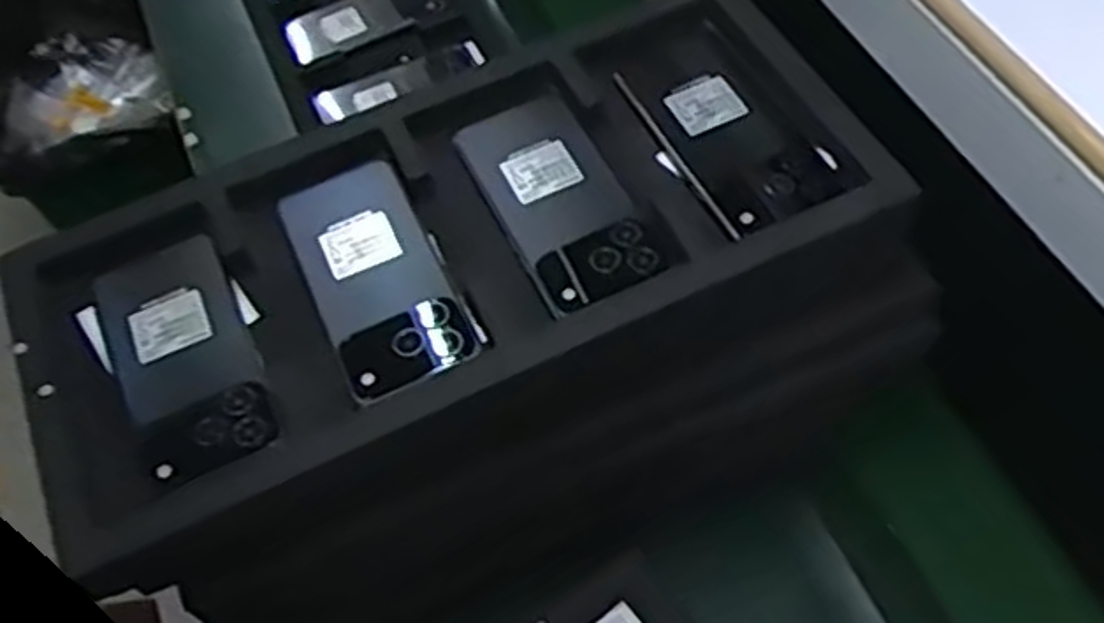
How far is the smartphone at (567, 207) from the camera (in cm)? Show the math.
Edge pixels: (514, 107), (621, 291)
True size across the line of sight ≈ 12.3 cm
Size in the image = √((621 - 514)² + (291 - 107)²) = 213 px
Focal length ≈ 1040 px
Distance from the camera = focal length · true size / size in the image = 1040 · 12.3 / 213 = 60.1 cm
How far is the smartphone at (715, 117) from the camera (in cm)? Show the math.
Edge pixels: (665, 43), (797, 213)
True size across the line of sight ≈ 12.9 cm
Size in the image = √((797 - 665)² + (213 - 43)²) = 215 px
Distance from the camera = focal length · true size / size in the image = 1040 · 12.9 / 215 = 62.4 cm
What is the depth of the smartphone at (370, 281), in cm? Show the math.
Edge pixels: (337, 175), (427, 378)
True size across the line of sight ≈ 12.4 cm
Size in the image = √((427 - 337)² + (378 - 175)²) = 222 px
Distance from the camera = focal length · true size / size in the image = 1040 · 12.4 / 222 = 58.1 cm
